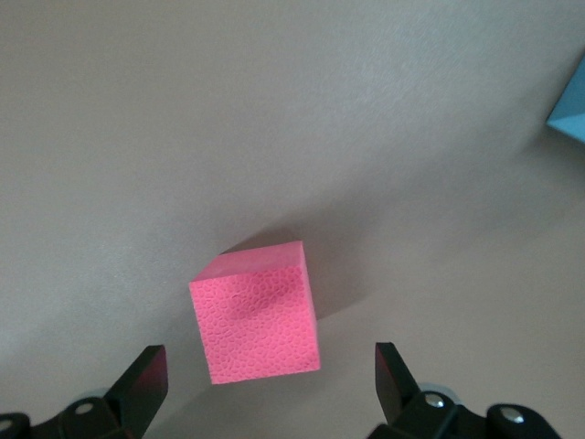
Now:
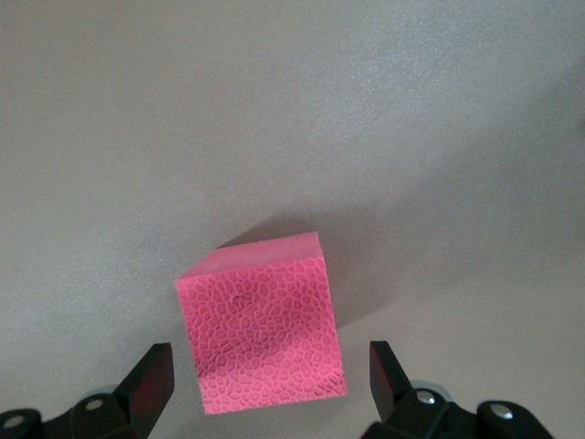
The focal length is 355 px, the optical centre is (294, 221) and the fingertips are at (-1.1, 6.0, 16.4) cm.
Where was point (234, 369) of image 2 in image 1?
[233, 350]
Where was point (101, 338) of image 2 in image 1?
[125, 327]
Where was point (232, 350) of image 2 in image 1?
[232, 336]
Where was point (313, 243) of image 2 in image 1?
[296, 252]
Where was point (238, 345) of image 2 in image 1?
[236, 331]
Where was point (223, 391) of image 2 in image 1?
[226, 367]
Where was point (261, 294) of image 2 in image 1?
[253, 293]
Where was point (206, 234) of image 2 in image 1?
[211, 242]
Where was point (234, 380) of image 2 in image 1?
[234, 358]
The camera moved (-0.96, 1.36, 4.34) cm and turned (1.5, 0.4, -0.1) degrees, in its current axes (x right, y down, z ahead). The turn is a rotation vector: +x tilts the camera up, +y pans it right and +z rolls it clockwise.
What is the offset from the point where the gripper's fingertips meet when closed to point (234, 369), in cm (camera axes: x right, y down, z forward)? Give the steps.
In image 1: (233, 350)
Lens distortion: small
Corrected for the turn = (233, 350) rotated by (-1.5, -0.4, 0.1) degrees = (230, 361)
Parallax in y = 361 − 369 = -8 px, too small to triangulate
Depth by eye ≈ 14.6 cm
Right of the camera = (x − centre x) × depth / focal length = (234 − 294) × 14.6 / 355 = -2.5 cm
Down from the camera = (y − centre y) × depth / focal length = (369 − 221) × 14.6 / 355 = 6.1 cm
From the fingertips = (right, down, depth) − fingertips = (-2.5, 6.1, 14.6) − (-1.1, 6.0, 16.4) = (-1.4, 0.1, -1.8) cm
If I closed now, would that point be between the fingertips? yes
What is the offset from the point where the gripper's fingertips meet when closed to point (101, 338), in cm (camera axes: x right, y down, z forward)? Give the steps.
In image 1: (125, 327)
Lens distortion: small
Corrected for the turn = (125, 327) rotated by (-1.5, -0.4, 0.1) degrees = (120, 337)
Parallax in x = 120 − 101 = 19 px
Pixels from centre = 120 − 294 = -174 px
Depth = (focal length × move right − pixels from centre × move ahead) / parallax = (355 × (-0.96) − (-174) × 4.34) / 19 = (-340.8 − (-755.16)) / 19 = 414.36 / 19 = 21.8 cm
Right of the camera ≈ -12.0 cm
Down from the camera ≈ 7.3 cm
From the fingertips = (right, down, depth) − fingertips = (-12.0, 7.3, 21.8) − (-1.1, 6.0, 16.4) = (-10.9, 1.3, 5.4) cm
If I closed now, would that point be between the fingertips? no
